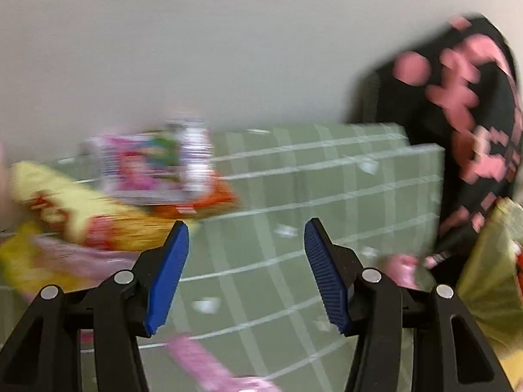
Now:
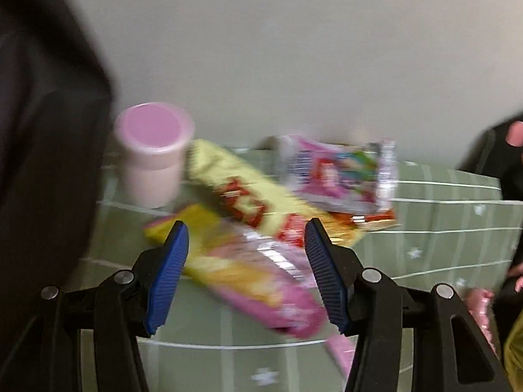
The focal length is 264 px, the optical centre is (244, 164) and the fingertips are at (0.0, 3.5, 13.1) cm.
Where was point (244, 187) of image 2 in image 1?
[48, 199]
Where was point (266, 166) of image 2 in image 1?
[80, 172]
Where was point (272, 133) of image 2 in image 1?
[82, 139]
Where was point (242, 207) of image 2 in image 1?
[48, 218]
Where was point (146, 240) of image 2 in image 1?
out of view
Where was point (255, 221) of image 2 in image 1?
[61, 230]
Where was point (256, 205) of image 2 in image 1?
[60, 214]
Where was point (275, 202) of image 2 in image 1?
[79, 207]
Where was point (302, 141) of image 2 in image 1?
[111, 139]
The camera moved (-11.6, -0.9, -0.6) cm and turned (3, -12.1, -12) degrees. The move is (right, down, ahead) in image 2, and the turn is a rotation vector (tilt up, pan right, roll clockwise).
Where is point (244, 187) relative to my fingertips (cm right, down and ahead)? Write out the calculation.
Match in image 1: (48, 199)
Lens distortion: too large to triangulate
Depth by eye ≈ 19.2 cm
Right of the camera = (x − centre x) × depth ÷ focal length = (244 − 244) × 19.2 ÷ 264 = 0.0 cm
Down from the camera = (y − centre y) × depth ÷ focal length = (187 − 164) × 19.2 ÷ 264 = 1.7 cm
Offset = (right, down, depth) − fingertips = (0.0, 1.7, 19.2) − (0.0, 3.5, 13.1) = (0.0, -1.8, 6.1) cm
If I closed now, would that point be between the fingertips? no
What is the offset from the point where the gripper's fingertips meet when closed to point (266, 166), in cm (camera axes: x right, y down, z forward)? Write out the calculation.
Match in image 1: (80, 172)
Lens distortion: too large to triangulate
Depth by eye ≈ 24.8 cm
Right of the camera = (x − centre x) × depth ÷ focal length = (266 − 244) × 24.8 ÷ 264 = 2.1 cm
Down from the camera = (y − centre y) × depth ÷ focal length = (166 − 164) × 24.8 ÷ 264 = 0.2 cm
Offset = (right, down, depth) − fingertips = (2.1, 0.2, 24.8) − (0.0, 3.5, 13.1) = (2.1, -3.3, 11.7) cm
If I closed now, would that point be between the fingertips? no
